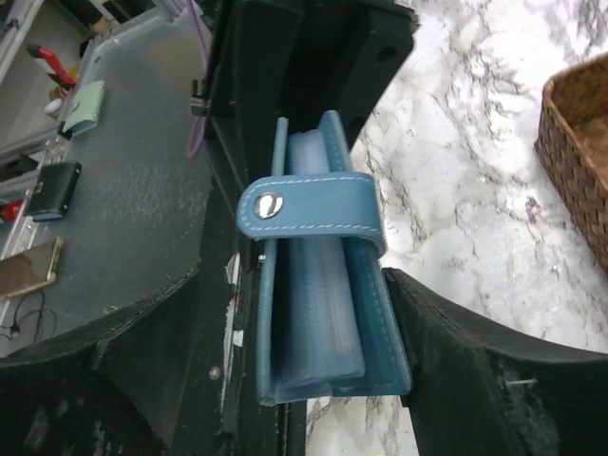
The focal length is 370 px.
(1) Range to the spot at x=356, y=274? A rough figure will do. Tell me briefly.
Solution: Estimated at 117 millimetres.
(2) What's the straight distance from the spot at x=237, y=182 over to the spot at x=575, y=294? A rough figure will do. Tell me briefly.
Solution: About 268 millimetres, straight-line.
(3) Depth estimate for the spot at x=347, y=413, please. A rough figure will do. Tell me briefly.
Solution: Approximately 315 millimetres.
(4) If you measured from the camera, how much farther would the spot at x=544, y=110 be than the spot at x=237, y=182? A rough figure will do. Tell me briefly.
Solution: By about 101 millimetres.
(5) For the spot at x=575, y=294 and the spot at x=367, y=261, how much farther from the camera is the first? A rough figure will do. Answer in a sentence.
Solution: I'd say 166 millimetres.
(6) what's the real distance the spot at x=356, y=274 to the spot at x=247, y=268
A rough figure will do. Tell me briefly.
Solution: Around 81 millimetres.
